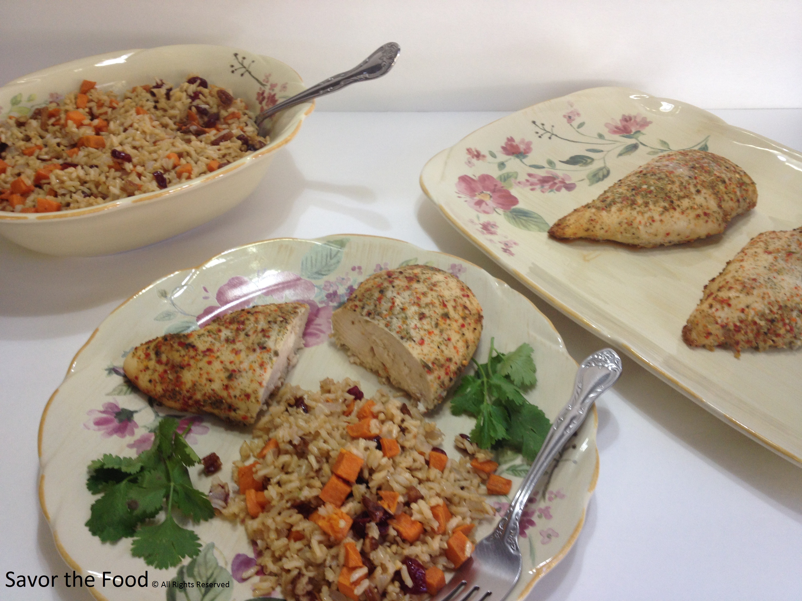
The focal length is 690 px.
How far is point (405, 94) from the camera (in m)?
0.635
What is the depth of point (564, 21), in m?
0.597
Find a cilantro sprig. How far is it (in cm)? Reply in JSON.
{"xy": [150, 498], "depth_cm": 34.1}
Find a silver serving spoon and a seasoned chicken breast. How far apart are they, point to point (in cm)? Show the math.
Silver serving spoon: pixel (336, 82), depth ≈ 50.0 cm
Seasoned chicken breast: pixel (665, 203), depth ≈ 50.4 cm
Difference across the image ≈ 25.7 cm
Depth difference = 50.4 − 50.0 = 0.4 cm
Distance = √(difference across the image² + depth difference²) = √(25.7² + 0.4²) = 25.7 cm
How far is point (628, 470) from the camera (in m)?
0.385
